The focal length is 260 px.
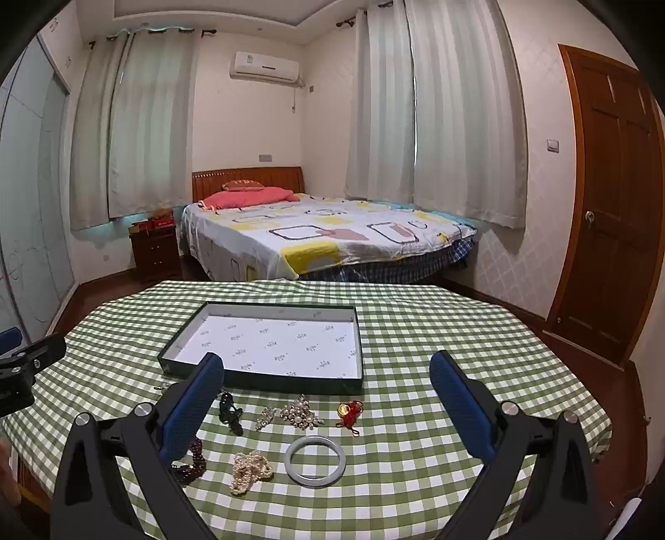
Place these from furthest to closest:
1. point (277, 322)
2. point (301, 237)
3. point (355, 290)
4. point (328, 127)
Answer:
point (328, 127), point (301, 237), point (355, 290), point (277, 322)

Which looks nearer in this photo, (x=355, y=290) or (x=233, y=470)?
(x=233, y=470)

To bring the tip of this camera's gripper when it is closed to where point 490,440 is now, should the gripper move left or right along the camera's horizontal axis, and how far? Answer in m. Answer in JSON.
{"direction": "right", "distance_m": 0.052}

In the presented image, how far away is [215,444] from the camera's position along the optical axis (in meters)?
0.245

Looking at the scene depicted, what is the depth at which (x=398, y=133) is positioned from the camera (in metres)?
1.704

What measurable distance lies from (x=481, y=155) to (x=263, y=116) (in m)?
2.371

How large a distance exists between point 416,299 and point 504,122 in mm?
1408

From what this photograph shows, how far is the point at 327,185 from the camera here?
8.790ft

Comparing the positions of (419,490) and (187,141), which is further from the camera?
(187,141)

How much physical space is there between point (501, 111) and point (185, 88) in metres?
2.694

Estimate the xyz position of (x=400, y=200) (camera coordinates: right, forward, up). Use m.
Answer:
(0.602, 1.890, 0.668)

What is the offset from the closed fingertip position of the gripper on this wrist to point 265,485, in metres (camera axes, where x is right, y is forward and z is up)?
(-0.064, 0.073, -0.177)

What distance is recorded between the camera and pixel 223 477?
20.4 cm

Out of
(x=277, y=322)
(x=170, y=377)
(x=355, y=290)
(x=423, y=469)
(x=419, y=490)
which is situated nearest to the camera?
(x=419, y=490)

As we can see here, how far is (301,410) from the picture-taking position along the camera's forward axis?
0.296 meters

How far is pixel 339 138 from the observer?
234.2 centimetres

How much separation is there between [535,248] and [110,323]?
2.046m

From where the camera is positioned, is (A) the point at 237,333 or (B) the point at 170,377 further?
(A) the point at 237,333

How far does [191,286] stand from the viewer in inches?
28.78

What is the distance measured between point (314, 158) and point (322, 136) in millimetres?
293

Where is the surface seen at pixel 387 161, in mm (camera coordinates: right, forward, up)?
(519, 1877, 1011)

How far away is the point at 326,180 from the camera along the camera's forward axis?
2.671 metres

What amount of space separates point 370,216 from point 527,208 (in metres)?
1.057

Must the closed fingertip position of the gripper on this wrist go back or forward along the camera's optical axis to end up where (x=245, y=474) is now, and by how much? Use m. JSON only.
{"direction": "forward", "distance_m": 0.078}

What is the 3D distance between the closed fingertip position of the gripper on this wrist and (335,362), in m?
0.289

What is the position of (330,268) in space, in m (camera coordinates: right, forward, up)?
(0.019, 0.858, 0.056)

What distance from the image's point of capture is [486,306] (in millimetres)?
577
